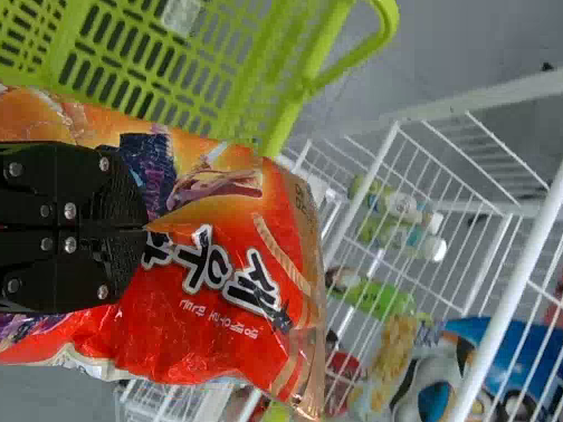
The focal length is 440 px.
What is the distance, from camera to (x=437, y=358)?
510 millimetres

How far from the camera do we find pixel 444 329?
539 millimetres

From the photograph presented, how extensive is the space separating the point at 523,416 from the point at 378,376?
18.1 centimetres

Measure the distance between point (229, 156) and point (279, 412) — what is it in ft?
1.167

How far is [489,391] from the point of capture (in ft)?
1.493

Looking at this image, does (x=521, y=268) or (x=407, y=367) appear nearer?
(x=521, y=268)

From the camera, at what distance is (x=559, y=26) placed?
167.8 cm

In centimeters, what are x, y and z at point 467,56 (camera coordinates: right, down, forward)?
(64.3, -53.6, 151.1)

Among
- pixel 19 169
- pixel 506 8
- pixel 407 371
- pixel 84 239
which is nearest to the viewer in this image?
pixel 19 169

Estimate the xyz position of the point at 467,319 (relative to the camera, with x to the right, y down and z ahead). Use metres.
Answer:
(0.237, 0.139, 0.548)

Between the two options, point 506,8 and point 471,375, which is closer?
point 471,375

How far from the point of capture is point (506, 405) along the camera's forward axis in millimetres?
441

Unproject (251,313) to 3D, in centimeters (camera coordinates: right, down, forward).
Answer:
(-1.3, 4.5, 19.4)

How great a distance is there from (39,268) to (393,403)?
50.2cm

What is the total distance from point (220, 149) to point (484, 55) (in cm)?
157.1

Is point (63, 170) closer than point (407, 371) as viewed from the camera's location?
Yes

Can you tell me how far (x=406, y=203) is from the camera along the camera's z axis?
2.705ft

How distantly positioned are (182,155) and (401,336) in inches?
16.99

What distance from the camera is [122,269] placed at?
0.523 feet

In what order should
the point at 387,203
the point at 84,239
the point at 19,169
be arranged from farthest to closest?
the point at 387,203 → the point at 84,239 → the point at 19,169

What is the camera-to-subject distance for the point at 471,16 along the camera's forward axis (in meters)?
1.513

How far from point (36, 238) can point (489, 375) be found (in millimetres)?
478

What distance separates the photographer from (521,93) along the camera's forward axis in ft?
1.391
